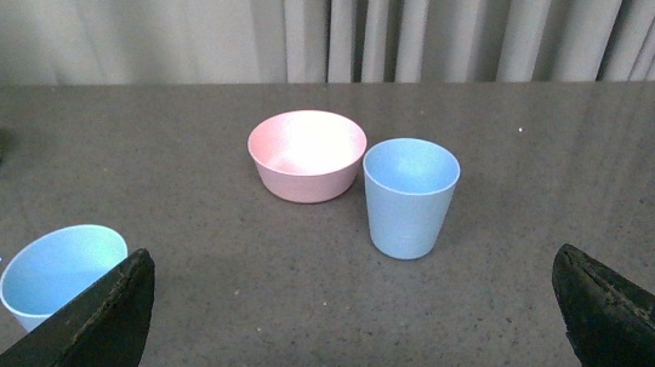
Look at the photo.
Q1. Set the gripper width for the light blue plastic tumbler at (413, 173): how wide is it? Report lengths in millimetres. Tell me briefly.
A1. Probably around 66mm.

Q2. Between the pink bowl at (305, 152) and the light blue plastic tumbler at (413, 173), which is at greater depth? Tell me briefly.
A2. The pink bowl.

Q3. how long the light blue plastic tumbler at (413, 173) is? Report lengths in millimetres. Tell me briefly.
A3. Somewhere around 103mm.

